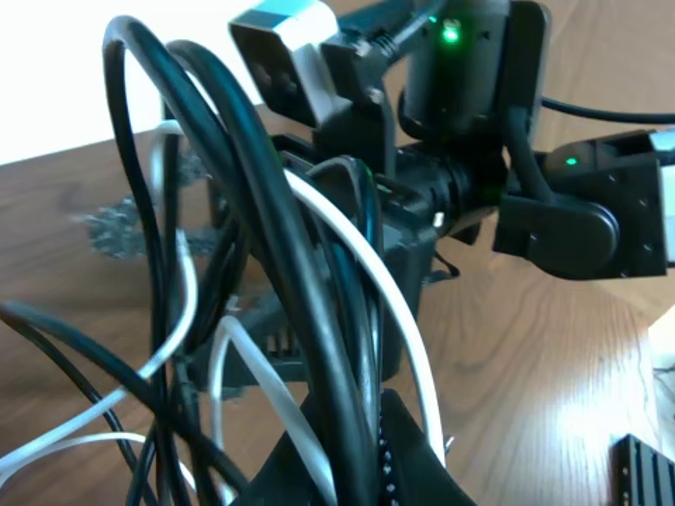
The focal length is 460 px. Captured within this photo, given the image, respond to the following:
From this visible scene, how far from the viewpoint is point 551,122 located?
748 millimetres

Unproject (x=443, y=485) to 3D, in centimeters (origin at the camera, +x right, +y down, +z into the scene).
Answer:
(1.4, 3.0, 5.8)

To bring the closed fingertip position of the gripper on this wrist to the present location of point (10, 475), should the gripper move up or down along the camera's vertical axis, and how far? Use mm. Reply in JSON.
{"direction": "down", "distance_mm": 111}

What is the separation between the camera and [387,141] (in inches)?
7.43

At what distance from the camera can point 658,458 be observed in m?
0.512

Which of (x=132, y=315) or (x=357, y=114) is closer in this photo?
(x=357, y=114)

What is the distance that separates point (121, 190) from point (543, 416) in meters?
0.565

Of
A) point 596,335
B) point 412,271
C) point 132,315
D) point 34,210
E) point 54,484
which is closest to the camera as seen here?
point 412,271

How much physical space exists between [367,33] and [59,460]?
338 mm

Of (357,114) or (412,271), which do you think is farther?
(357,114)

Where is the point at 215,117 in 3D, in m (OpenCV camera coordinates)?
(-0.018, -0.020, 0.069)

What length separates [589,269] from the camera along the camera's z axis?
0.214 meters

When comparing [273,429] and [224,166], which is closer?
[224,166]

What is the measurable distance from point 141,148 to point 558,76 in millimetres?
627

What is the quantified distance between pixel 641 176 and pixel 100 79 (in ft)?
1.889

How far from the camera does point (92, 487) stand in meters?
0.313

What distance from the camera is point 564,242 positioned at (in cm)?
21.5

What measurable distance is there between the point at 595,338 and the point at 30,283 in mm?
737

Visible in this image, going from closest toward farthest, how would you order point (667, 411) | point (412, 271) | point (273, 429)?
point (412, 271) < point (273, 429) < point (667, 411)

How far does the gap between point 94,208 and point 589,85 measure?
715 millimetres

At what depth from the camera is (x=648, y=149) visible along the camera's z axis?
0.214 metres

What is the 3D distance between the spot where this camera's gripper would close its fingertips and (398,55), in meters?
0.134

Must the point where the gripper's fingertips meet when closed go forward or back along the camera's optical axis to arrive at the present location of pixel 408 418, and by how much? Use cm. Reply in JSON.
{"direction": "back", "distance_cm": 1.7}

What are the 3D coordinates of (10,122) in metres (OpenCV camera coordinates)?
(-0.346, -0.138, 0.492)

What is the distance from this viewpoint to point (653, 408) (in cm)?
60.7

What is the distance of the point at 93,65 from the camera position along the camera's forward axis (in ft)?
1.748

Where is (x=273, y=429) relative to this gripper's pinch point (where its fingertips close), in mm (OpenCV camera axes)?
(-57, 117, 296)
